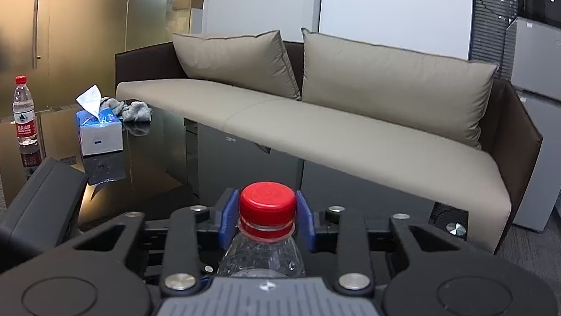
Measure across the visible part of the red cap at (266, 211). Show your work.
Actual size ≈ 2.9 cm
Opposite edges: (266, 240), (268, 181)
Size in the image = √((268 − 266)² + (240 − 181)²) = 59 px
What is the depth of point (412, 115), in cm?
115.9
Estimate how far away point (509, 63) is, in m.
1.107
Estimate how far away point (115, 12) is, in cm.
283.1
